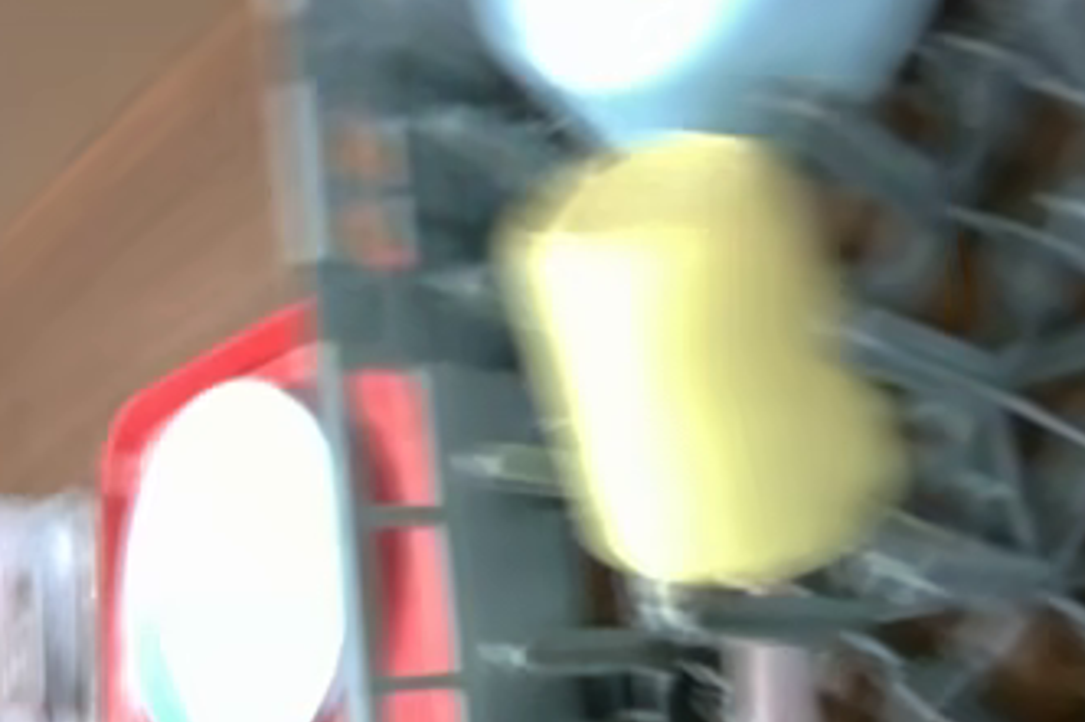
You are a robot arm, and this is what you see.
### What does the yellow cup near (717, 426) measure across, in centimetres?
6.9 cm

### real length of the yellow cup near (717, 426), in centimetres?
10.1 cm

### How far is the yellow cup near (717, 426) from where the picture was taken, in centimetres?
22.5 cm

